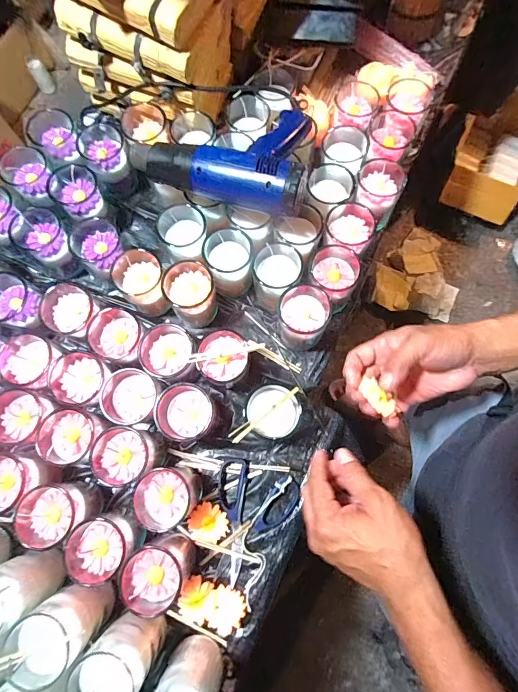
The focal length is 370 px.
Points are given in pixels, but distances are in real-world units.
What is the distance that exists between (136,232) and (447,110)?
3.963ft

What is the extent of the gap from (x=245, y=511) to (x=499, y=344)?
373mm

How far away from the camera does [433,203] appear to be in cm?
138.6

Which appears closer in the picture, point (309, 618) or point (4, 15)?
point (309, 618)

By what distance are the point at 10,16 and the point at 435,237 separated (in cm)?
187.0

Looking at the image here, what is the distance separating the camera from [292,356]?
0.57 m

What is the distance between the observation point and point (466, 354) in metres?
0.36

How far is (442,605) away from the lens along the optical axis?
0.28 meters

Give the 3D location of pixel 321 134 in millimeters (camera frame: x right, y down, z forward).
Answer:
(105, -355, 616)

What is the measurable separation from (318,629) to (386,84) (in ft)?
4.64

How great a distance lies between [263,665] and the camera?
3.643 ft

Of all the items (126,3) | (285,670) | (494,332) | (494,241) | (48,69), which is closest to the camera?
(494,332)

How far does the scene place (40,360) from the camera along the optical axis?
50.0 centimetres

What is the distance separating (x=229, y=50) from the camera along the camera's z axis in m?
0.62

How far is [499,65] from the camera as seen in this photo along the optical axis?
103.7 centimetres

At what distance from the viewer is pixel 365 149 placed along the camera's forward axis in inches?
22.81

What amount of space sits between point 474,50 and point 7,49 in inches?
64.45

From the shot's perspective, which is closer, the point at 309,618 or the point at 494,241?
the point at 309,618

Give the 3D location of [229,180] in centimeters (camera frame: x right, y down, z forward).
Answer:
(-3.9, -21.8, 48.3)

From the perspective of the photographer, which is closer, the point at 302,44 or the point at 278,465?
the point at 278,465

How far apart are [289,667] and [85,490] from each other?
1036mm

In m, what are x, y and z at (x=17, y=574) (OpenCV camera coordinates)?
(-0.274, 0.259, 0.416)

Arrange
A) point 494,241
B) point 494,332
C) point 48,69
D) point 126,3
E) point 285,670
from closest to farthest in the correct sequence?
point 494,332, point 126,3, point 285,670, point 494,241, point 48,69
